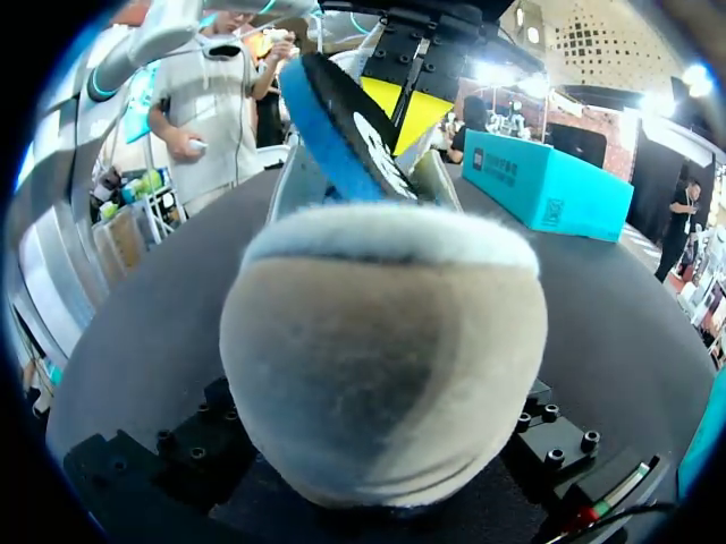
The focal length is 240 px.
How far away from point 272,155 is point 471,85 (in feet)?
15.211

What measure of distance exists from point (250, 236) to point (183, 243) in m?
0.139

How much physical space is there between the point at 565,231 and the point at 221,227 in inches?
23.14

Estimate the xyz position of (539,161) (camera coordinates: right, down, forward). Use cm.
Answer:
(24.7, -18.1, 27.4)

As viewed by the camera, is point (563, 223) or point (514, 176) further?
point (514, 176)

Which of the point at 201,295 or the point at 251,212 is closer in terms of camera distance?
the point at 201,295

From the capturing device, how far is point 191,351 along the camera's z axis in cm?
13.7

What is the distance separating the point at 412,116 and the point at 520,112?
475.0cm

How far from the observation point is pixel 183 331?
15.2cm

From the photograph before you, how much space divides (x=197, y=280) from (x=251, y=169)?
2.475 feet

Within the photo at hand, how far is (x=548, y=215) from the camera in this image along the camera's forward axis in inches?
12.10

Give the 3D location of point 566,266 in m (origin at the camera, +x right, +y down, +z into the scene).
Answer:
(0.247, -0.016, 0.243)

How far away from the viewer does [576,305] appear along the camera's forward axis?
184 mm

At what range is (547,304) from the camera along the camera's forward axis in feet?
0.617

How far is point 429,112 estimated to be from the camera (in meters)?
0.087

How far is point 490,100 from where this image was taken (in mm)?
3377

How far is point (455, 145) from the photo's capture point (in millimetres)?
1551

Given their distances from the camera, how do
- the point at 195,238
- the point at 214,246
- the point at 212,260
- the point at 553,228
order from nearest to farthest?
the point at 212,260 → the point at 214,246 → the point at 195,238 → the point at 553,228

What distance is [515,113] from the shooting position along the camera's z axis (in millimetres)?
2903

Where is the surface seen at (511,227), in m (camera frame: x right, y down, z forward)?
(0.207, -0.081, 0.328)

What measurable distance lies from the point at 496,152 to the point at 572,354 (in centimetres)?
42.5

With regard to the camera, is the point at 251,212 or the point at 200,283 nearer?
the point at 200,283

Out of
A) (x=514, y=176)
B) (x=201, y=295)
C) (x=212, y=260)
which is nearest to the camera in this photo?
(x=201, y=295)
